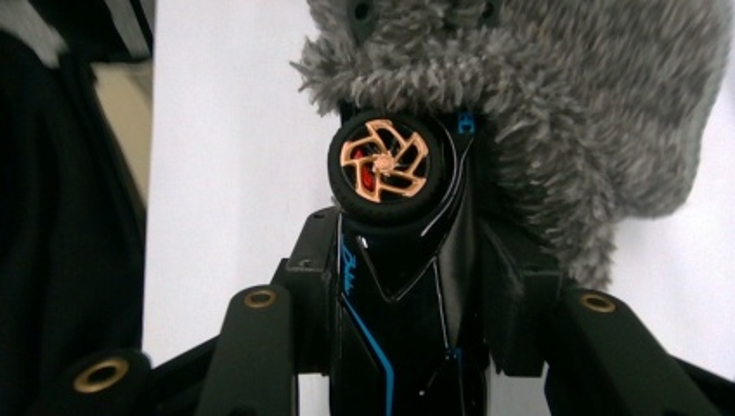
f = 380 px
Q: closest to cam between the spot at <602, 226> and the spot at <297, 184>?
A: the spot at <602, 226>
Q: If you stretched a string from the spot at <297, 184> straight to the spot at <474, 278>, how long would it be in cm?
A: 8.8 cm
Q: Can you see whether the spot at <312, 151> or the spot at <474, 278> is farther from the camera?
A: the spot at <312, 151>
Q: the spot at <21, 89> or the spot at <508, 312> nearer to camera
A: the spot at <508, 312>
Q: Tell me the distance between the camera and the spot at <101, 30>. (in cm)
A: 37.8 cm
